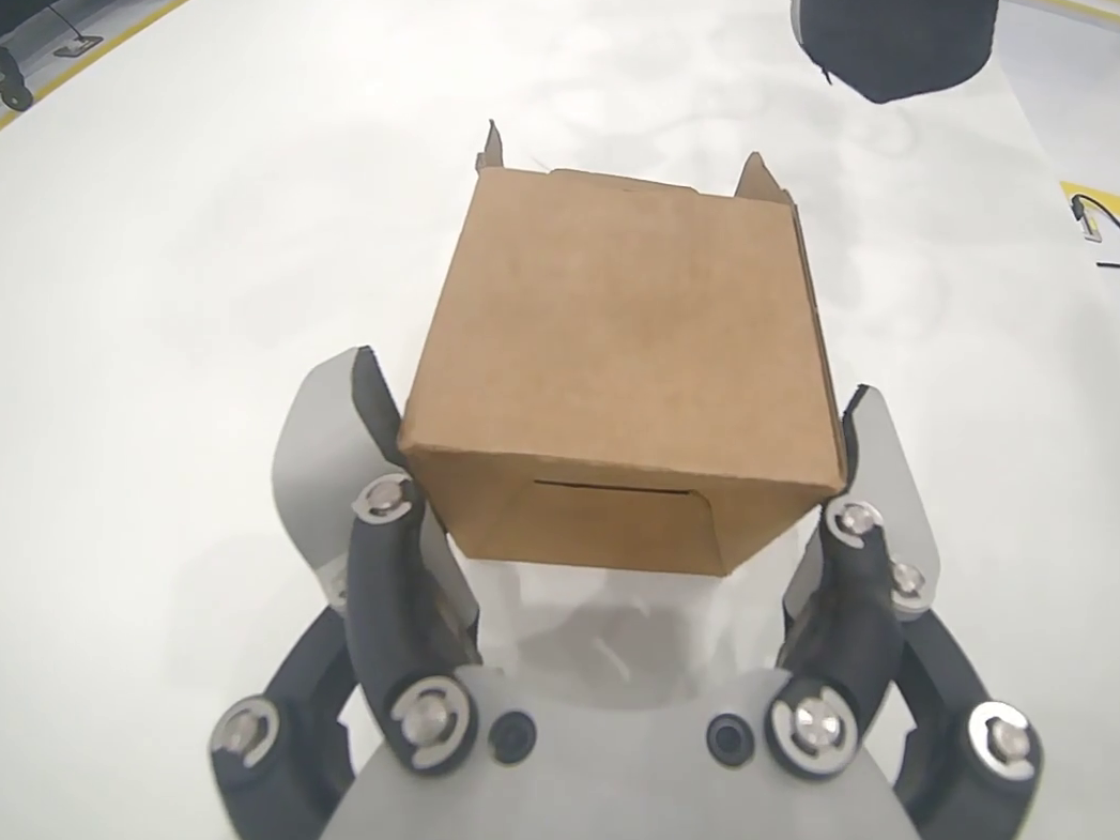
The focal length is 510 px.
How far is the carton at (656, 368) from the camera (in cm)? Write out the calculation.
Real span ≈ 8.3 cm
Endpoints: (415, 377), (827, 362)
Apparent span = √((827 − 415)² + (377 − 362)²) = 412 px
Depth = focal length × real span ÷ apparent span = 510 × 8.3 ÷ 412 = 10.3 cm
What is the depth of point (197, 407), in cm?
17.1
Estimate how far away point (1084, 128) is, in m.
1.547
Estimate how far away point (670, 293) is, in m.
0.113
